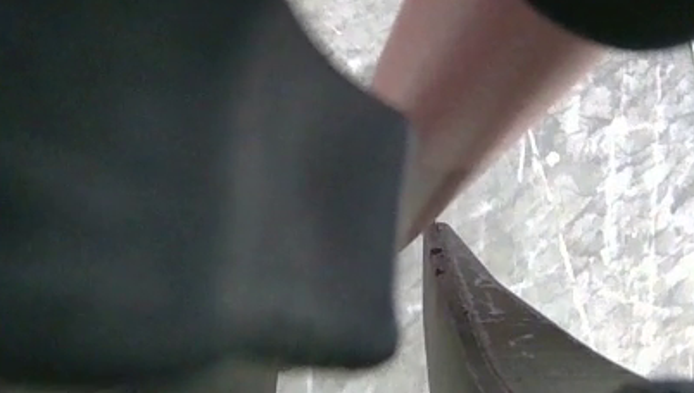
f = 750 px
Input: How long would a straight line from the spot at x=556, y=262 to the spot at x=546, y=130 be (millimeters)?
Output: 67
Input: Please report the distance between the lens and the spot at x=615, y=202. (in millimeters)
Output: 380
Input: 800 mm — is the spot at x=544, y=226 closer than that to the camera?
Output: Yes.
Input: How far away from the viewer does the spot at x=499, y=378 sit (millimeters)?
Output: 74
Input: I'd like the distance from the camera to the spot at x=556, y=262. (in millimeters)
Output: 367
Input: I want to know how far the spot at x=546, y=130 is from the camera. (in millimeters)
Output: 372
Input: Looking at this photo, what's the depth of the spot at x=646, y=119 (millimeters)?
Output: 391
Input: Estimate the true distance between the spot at x=615, y=202 and the spot at x=544, y=226. (in millimeters)
Output: 45
